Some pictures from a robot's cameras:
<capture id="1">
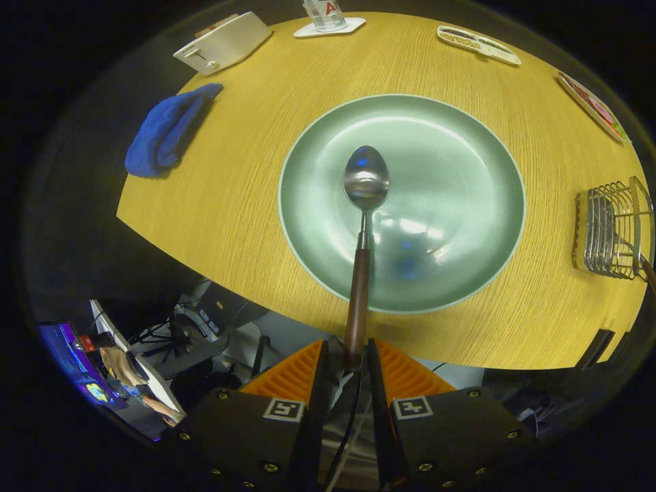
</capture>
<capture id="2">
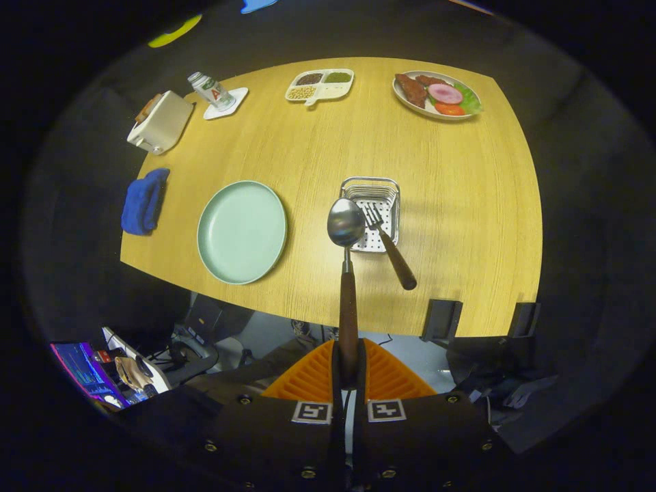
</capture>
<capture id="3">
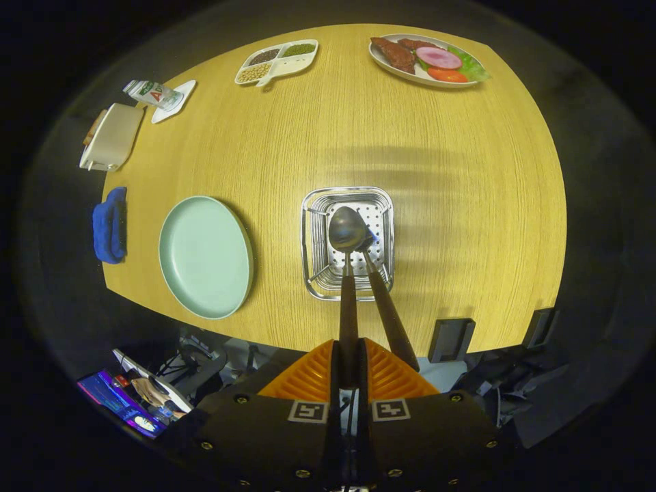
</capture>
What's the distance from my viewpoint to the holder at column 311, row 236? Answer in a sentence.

The depth is 11.3 in.

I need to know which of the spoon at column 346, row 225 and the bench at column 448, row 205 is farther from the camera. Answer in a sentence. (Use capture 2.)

The bench is farther.

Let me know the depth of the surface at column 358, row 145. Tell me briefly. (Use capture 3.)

About 10.4 in from the camera.

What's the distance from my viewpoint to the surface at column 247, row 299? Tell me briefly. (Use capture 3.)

Looks like 12.7 in.

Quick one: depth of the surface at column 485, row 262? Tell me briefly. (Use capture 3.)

Roughly 9.3 in.

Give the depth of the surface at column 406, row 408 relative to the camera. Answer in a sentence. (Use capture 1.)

The surface at column 406, row 408 sits about 2.3 in away.

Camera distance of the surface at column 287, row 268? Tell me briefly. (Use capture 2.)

About 15.3 in.

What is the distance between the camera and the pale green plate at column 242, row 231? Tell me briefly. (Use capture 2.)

16.3 in, roughly.

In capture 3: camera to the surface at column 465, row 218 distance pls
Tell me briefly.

Somewhere near 9.4 in.

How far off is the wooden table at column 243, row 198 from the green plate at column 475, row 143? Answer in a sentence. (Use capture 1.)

I get 9.9 in.

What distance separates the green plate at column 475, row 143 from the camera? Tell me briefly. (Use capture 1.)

Roughly 6.0 in.

